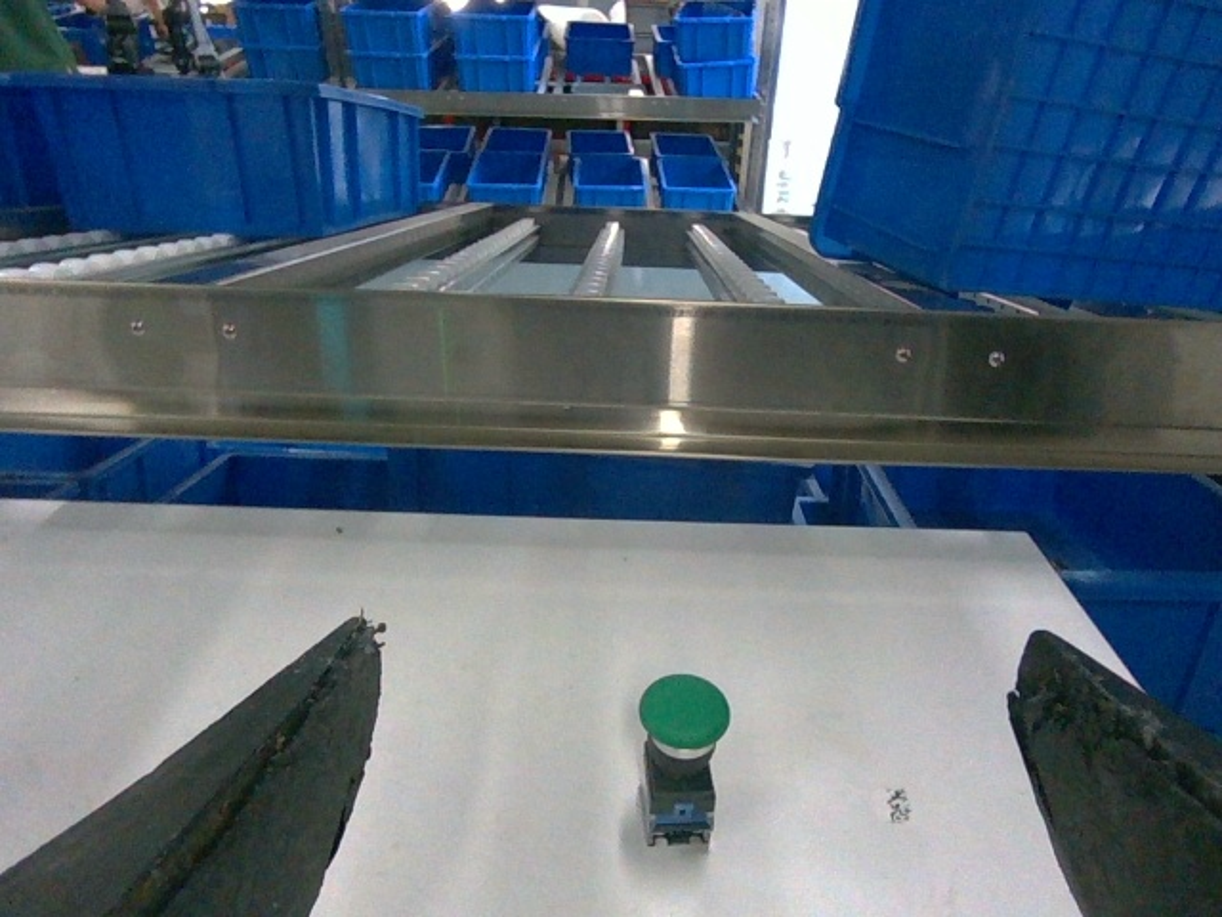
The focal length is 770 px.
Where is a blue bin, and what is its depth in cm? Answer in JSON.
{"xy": [298, 161], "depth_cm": 90.0}
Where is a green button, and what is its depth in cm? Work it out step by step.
Pixel: (684, 707)
Edge pixels: (640, 711), (728, 711)
Size in pixels = 728 - 640 = 88 px
Actual size ~ 3.6 cm
Distance from the camera = focal length * actual size / size in pixels = 770 * 3.6 / 88 = 31.5 cm
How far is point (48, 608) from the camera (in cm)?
46.6
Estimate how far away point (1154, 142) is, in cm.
48.1
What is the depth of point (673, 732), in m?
0.307
